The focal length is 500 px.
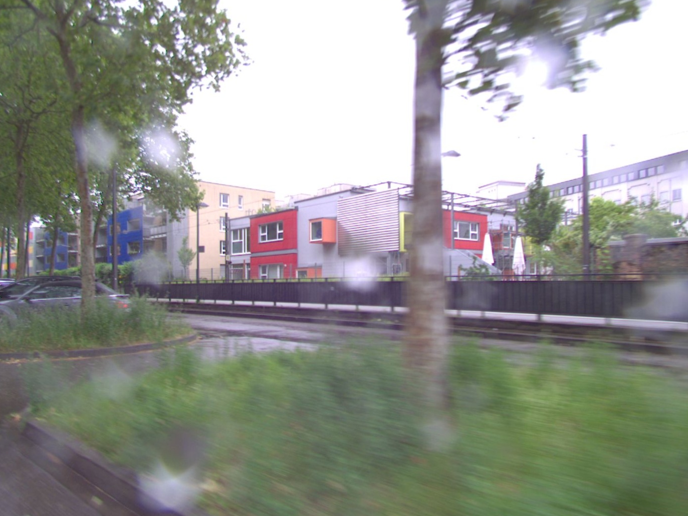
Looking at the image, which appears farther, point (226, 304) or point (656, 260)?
point (226, 304)

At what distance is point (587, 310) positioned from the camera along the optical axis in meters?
10.3

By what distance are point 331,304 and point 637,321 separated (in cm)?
878

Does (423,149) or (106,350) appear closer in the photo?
(423,149)

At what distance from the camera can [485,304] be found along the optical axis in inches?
478

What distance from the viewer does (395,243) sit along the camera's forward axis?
3237cm

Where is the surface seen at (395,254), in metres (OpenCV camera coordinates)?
(3.90, -0.24, 38.12)

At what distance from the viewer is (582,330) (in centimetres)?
1020

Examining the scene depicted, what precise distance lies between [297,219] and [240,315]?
2220cm

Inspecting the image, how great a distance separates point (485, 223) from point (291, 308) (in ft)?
104

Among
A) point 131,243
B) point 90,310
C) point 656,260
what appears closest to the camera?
point 90,310

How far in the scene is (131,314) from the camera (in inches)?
420

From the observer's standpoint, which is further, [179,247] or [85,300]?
[179,247]

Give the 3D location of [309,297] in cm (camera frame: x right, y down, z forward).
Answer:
(-120, 131, 1695)

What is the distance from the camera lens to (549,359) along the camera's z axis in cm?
590

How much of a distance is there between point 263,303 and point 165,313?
24.3 ft

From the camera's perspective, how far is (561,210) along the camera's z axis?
22268 mm

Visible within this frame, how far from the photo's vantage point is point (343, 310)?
1635 centimetres

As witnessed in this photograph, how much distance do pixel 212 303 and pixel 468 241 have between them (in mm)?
26653

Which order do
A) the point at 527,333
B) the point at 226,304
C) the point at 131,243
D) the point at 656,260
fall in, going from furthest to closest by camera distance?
the point at 131,243, the point at 226,304, the point at 656,260, the point at 527,333

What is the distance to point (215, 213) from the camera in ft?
191

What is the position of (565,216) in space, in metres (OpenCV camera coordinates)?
(9.85, -1.81, 22.66)

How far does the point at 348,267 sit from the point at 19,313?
26.4 m
